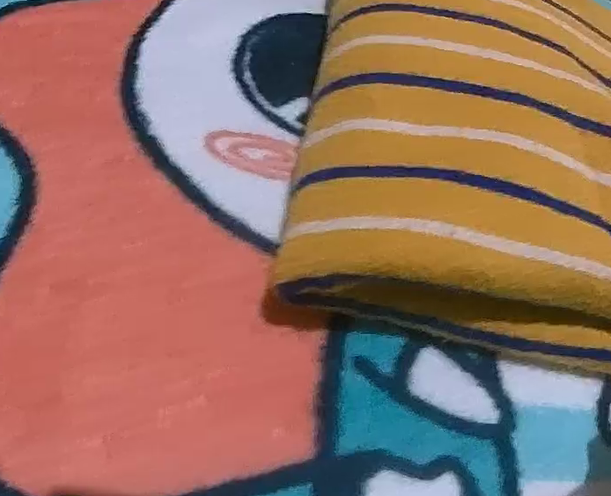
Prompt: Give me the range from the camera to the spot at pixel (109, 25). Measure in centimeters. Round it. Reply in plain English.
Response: From the viewpoint of this photo, the spot at pixel (109, 25) is 26 cm away.

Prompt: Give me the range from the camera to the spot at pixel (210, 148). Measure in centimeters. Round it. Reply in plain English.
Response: From the viewpoint of this photo, the spot at pixel (210, 148) is 22 cm away.

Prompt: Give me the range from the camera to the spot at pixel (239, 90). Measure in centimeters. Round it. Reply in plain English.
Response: From the viewpoint of this photo, the spot at pixel (239, 90) is 24 cm away.

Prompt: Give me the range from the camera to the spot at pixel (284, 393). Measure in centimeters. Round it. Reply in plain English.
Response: From the viewpoint of this photo, the spot at pixel (284, 393) is 18 cm away.

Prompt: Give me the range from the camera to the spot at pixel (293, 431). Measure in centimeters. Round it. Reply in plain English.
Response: From the viewpoint of this photo, the spot at pixel (293, 431) is 17 cm away.

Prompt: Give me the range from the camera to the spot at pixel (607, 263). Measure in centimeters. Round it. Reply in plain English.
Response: From the viewpoint of this photo, the spot at pixel (607, 263) is 17 cm away.

